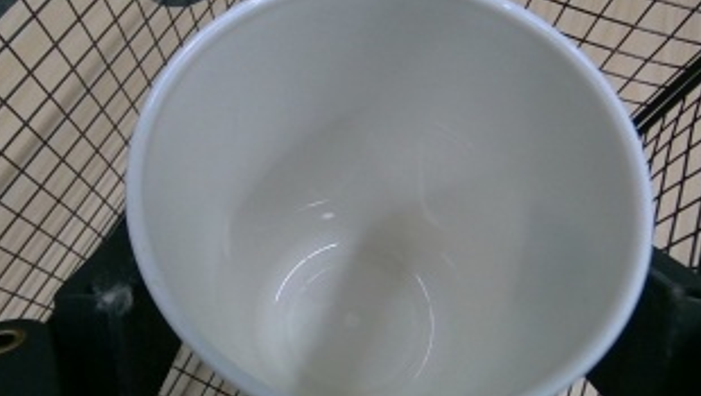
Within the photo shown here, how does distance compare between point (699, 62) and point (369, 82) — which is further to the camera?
point (699, 62)

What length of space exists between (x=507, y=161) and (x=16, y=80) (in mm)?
293

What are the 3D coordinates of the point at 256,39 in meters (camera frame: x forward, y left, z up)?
(0.070, 0.014, 0.023)

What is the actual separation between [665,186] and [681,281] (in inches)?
8.91

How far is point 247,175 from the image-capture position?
0.088m

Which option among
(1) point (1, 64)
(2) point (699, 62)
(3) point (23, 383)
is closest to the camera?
(3) point (23, 383)

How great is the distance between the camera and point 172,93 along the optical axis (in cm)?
6.3

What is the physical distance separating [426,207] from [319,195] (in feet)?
0.078

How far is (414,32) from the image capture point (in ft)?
0.248

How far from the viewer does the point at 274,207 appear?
10.2 centimetres

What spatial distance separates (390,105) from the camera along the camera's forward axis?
0.294ft

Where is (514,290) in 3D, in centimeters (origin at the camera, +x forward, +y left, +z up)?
(8.5, -2.8, -1.6)

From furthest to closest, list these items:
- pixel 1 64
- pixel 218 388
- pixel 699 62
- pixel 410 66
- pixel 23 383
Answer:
pixel 1 64 → pixel 218 388 → pixel 699 62 → pixel 410 66 → pixel 23 383

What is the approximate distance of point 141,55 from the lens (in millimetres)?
281

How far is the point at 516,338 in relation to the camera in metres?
0.078

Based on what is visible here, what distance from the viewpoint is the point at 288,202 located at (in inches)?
4.16

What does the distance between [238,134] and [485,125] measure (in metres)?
0.041

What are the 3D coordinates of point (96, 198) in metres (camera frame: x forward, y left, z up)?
(0.243, 0.131, 0.000)

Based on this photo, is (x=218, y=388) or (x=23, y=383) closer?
(x=23, y=383)

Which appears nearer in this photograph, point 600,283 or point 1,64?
point 600,283

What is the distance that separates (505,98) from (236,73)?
0.136 feet

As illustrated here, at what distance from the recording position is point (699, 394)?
0.232 ft
